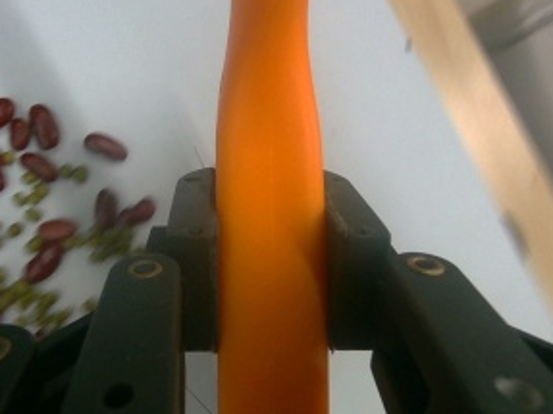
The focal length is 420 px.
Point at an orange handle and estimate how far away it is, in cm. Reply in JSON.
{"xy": [272, 349], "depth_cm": 7.5}
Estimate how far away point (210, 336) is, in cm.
7.6
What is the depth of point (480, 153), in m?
0.29
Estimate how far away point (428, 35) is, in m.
0.29
